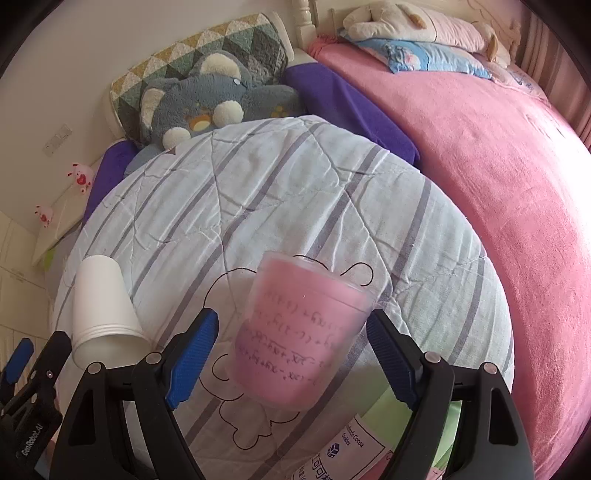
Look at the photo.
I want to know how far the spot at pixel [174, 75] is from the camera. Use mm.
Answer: approximately 534 millimeters
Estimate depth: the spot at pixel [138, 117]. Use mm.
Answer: approximately 599 millimeters
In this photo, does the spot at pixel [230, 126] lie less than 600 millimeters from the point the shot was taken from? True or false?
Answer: true
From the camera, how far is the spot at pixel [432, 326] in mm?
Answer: approximately 128 millimeters
